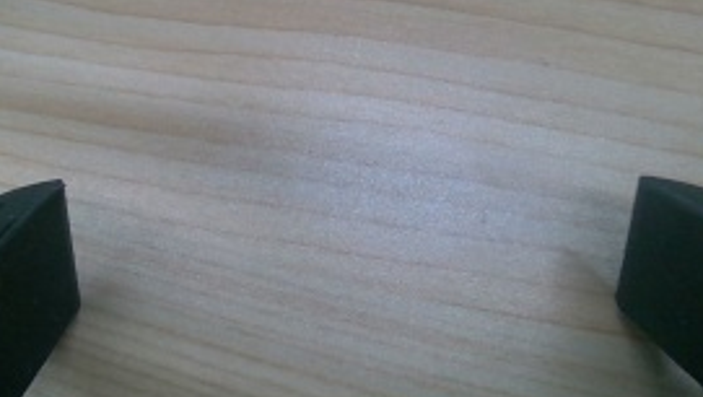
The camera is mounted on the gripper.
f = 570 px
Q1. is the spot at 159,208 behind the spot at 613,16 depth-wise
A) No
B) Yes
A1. A

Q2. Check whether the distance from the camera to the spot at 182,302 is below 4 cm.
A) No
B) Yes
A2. A

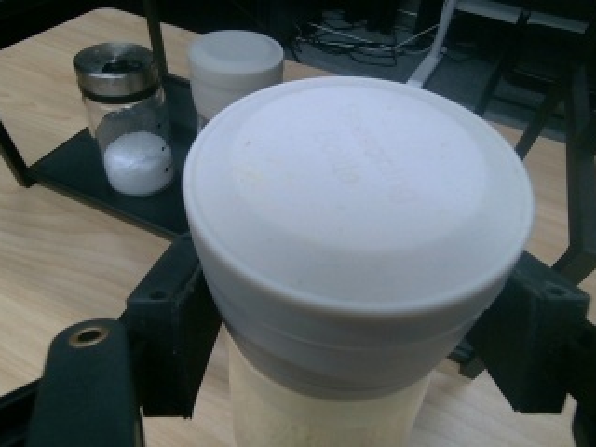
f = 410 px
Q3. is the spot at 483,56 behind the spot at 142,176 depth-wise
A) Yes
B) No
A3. A

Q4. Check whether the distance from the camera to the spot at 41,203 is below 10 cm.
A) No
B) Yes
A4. A

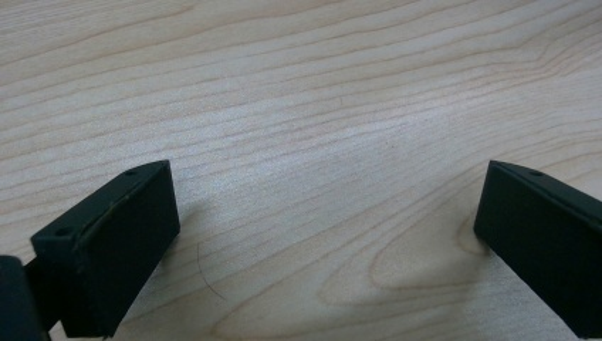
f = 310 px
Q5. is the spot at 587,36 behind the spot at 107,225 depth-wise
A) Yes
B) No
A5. A

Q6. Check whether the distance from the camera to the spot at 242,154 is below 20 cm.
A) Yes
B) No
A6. A

